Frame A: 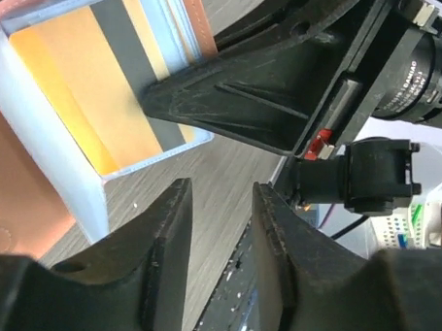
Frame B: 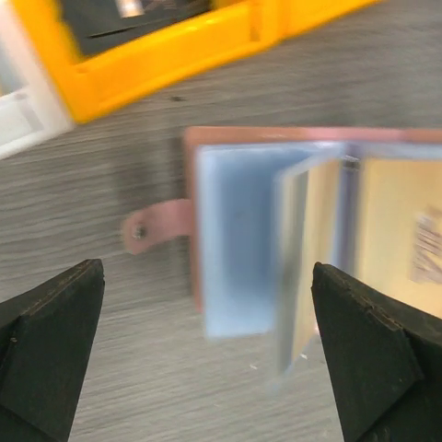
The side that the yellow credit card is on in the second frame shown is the right.
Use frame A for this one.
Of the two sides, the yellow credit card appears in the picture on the left.
